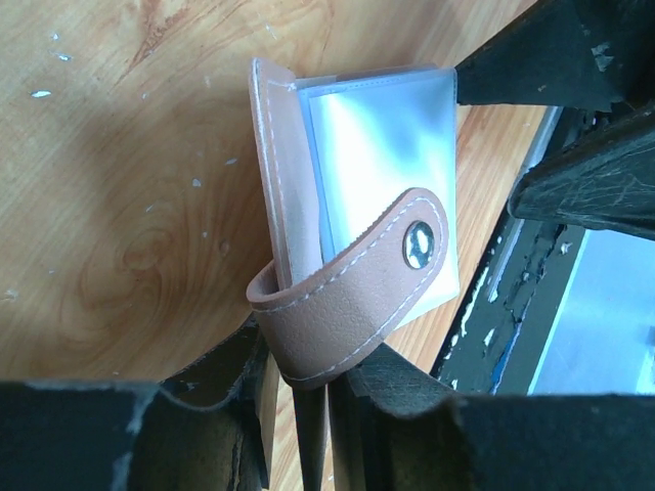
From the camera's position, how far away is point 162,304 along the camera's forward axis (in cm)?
13.0

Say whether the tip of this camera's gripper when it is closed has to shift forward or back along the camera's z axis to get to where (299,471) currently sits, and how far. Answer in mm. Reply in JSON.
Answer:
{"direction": "forward", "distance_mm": 29}

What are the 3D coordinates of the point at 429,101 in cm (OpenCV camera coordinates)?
(3.7, -5.2, 16.2)

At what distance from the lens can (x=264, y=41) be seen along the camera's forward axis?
14.5 centimetres

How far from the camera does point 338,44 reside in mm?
167

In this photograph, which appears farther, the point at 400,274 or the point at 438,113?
the point at 438,113

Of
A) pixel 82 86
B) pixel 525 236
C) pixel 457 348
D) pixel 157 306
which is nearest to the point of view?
pixel 82 86

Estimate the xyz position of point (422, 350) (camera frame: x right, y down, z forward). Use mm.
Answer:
(49, 55, 231)

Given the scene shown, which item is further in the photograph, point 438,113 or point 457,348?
point 457,348

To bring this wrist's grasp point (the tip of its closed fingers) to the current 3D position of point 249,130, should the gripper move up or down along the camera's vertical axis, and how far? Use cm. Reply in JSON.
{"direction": "up", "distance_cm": 5.7}

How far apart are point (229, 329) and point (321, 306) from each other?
0.255ft

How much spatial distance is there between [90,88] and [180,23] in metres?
0.033

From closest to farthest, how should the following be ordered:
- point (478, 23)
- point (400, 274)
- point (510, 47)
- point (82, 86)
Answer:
point (400, 274)
point (82, 86)
point (510, 47)
point (478, 23)

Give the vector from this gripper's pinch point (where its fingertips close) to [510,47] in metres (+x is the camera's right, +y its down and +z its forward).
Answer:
(0.074, -0.091, 0.014)

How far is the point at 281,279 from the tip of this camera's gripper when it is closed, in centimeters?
4.8

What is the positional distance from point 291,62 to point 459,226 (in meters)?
0.133

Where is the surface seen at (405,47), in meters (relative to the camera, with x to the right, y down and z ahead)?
(0.034, -0.086, 0.195)

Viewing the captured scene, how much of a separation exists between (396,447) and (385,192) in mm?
118

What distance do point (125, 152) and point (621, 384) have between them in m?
0.609

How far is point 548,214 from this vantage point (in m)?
0.125

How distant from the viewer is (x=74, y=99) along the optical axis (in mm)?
108

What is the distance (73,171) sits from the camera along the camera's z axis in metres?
0.110

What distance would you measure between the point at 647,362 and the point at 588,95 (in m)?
0.595

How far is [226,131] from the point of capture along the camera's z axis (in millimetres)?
139

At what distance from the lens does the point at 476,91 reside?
17.4cm

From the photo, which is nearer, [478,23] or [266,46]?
[266,46]

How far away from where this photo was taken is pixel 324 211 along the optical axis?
14.6 cm
